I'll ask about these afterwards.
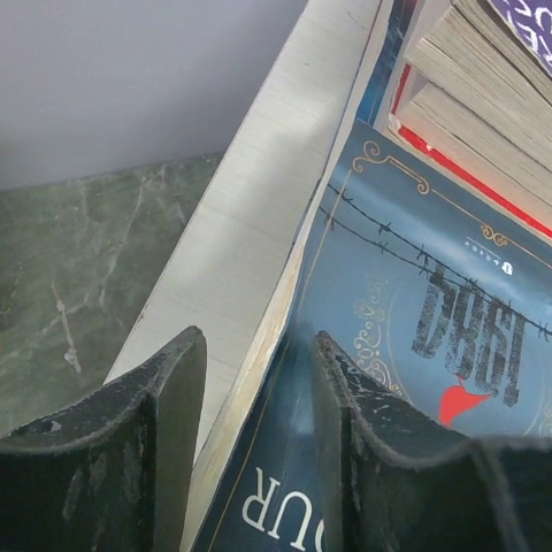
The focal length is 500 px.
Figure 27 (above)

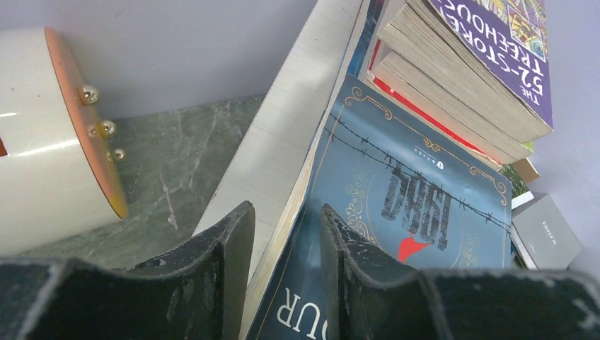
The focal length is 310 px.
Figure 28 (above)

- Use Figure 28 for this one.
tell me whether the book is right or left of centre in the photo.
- right
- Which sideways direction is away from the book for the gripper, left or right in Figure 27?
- left
